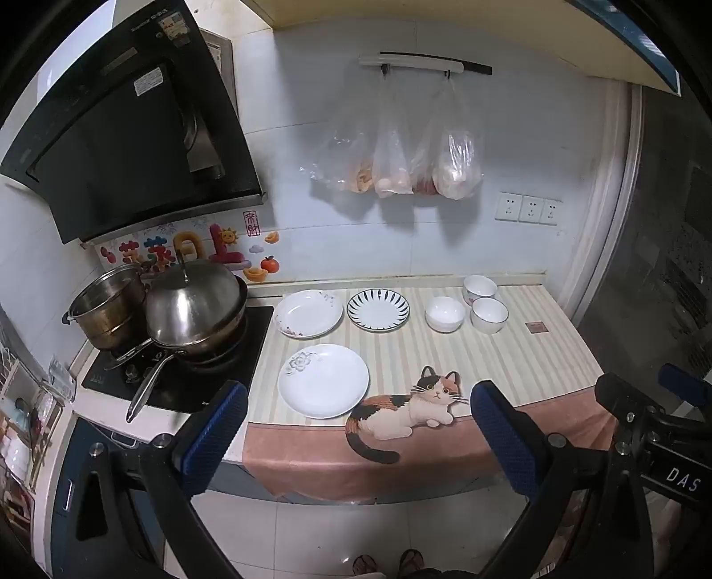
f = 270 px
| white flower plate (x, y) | (324, 374) |
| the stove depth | 644 millimetres |
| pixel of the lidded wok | (196, 307) |
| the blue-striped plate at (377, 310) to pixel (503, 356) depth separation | 168 millimetres |
